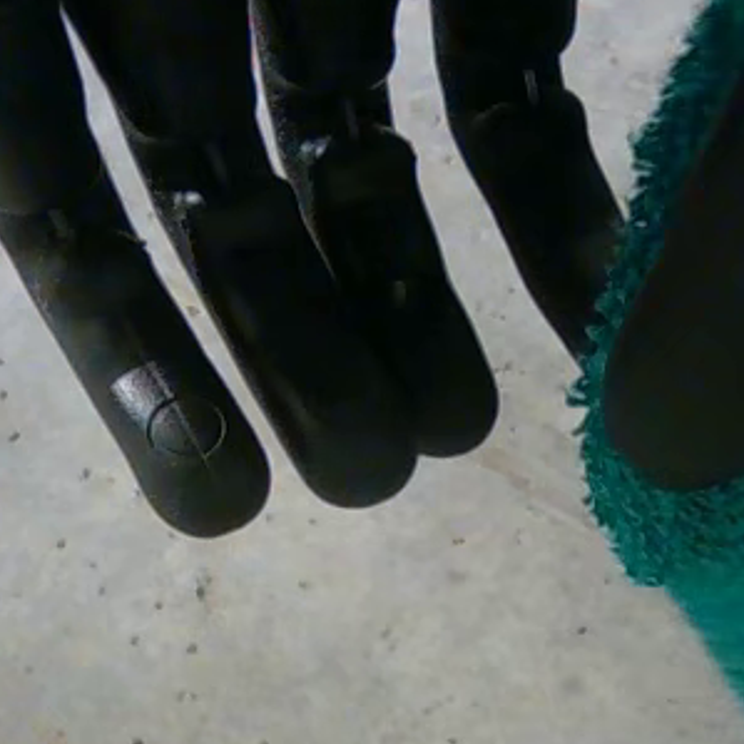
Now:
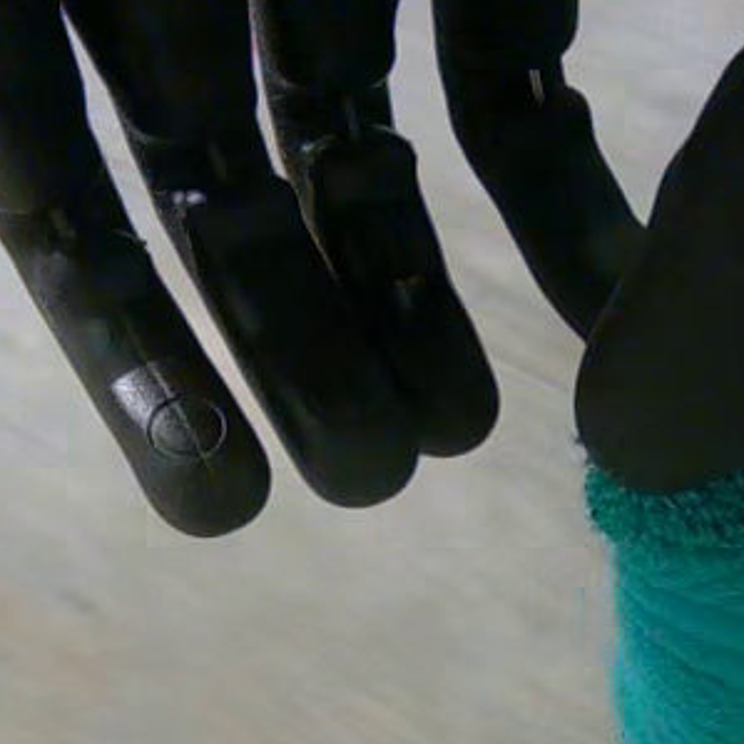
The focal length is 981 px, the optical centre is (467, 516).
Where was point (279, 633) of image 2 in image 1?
out of view
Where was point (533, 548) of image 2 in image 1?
[601, 716]
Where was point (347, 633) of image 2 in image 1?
out of view
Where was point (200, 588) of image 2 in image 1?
[257, 738]
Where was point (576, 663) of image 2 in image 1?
out of view
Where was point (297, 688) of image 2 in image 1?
out of view
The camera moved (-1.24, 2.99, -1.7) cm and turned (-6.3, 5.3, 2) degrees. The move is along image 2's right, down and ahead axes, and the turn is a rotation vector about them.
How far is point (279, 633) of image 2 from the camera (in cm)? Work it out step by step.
Match in image 1: out of view, so can't triangulate
Depth by eye ~ 58.2 cm
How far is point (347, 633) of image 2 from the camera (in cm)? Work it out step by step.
Match in image 1: out of view, so can't triangulate
Depth by eye ~ 57.4 cm
